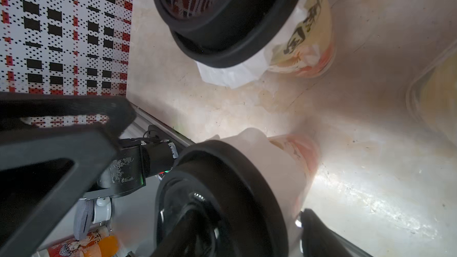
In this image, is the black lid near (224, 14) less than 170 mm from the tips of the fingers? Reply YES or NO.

YES

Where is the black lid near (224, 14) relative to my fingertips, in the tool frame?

left 9 mm, up 94 mm and forward 13 mm

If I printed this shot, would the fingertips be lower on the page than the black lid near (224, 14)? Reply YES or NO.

YES

